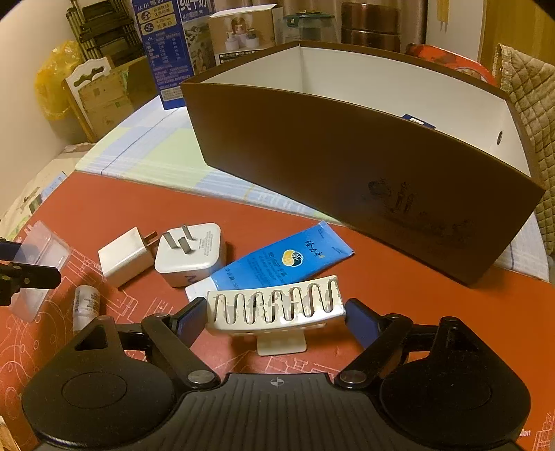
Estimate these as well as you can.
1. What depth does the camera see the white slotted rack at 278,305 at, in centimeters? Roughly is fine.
Approx. 13 centimeters
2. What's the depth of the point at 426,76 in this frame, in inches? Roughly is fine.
Approx. 10 inches
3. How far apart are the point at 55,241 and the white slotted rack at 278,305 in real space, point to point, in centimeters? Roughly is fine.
Approx. 20 centimeters
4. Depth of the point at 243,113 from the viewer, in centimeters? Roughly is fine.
Approx. 21 centimeters
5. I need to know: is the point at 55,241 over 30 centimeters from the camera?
Nope
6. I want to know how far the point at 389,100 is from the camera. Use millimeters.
Approx. 328 millimeters
